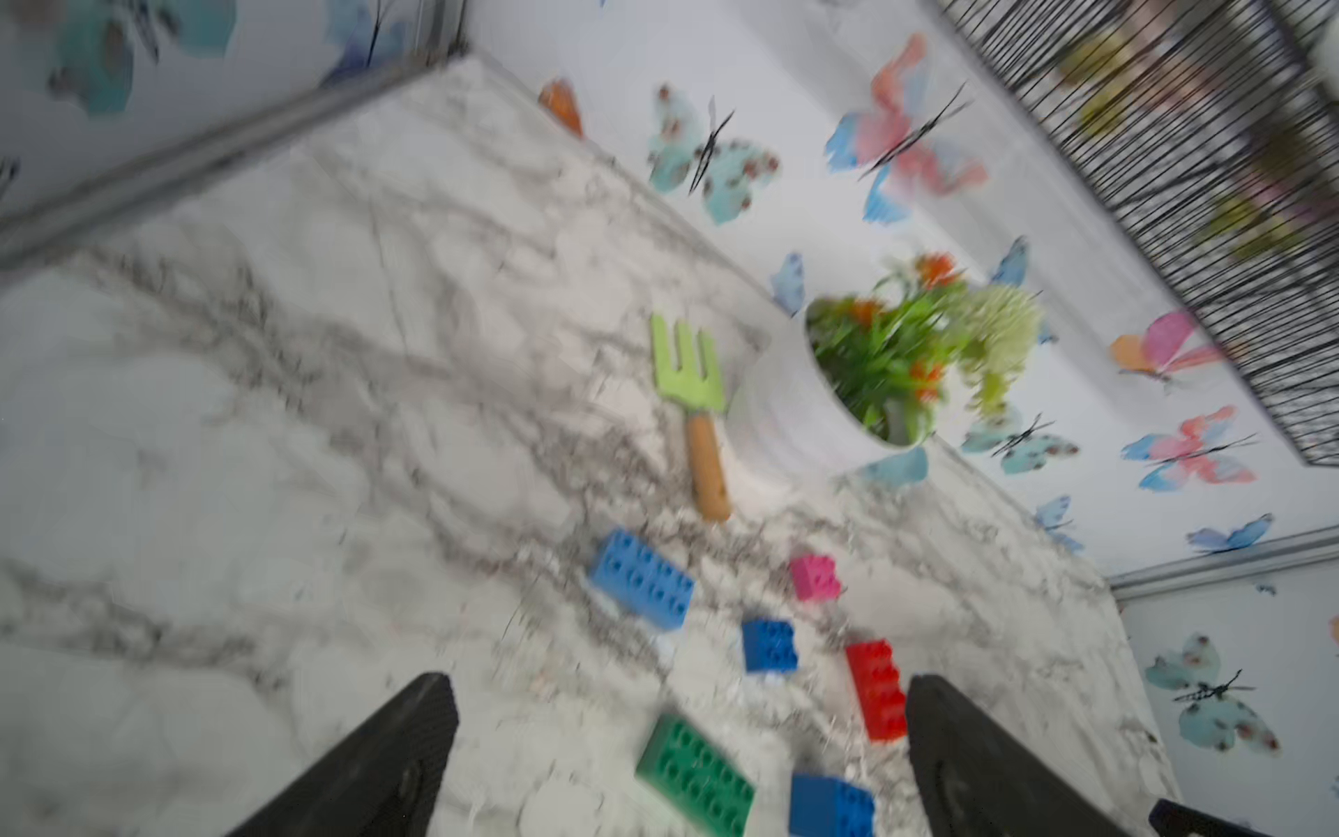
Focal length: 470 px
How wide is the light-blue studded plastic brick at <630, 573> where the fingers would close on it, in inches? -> 1.4
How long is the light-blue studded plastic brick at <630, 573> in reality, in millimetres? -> 66
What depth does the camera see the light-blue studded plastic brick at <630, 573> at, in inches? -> 11.4
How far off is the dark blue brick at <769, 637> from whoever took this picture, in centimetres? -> 32.3
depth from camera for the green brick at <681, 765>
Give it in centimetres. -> 25.5
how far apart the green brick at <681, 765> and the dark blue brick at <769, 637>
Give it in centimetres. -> 9.9
